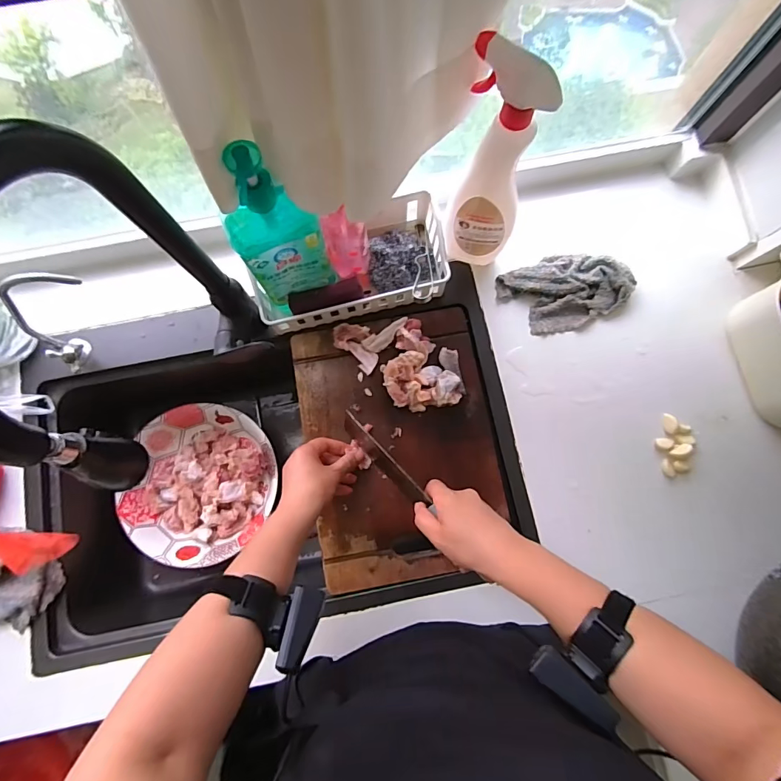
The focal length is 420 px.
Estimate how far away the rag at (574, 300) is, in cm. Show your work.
Opposite edges: (498, 301), (635, 279)
True size ~ 20.4 cm
Apparent size = sqrt((635 - 498)**2 + (301 - 279)**2) = 139 px
Depth = focal length * true size / apparent size = 420 * 20.4 / 139 = 61.6 cm
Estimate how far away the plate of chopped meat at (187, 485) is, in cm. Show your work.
Opposite edges: (197, 403), (197, 569)
True size ~ 28.7 cm
Apparent size = 569 - 403 = 166 px
Depth = focal length * true size / apparent size = 420 * 28.7 / 166 = 72.6 cm
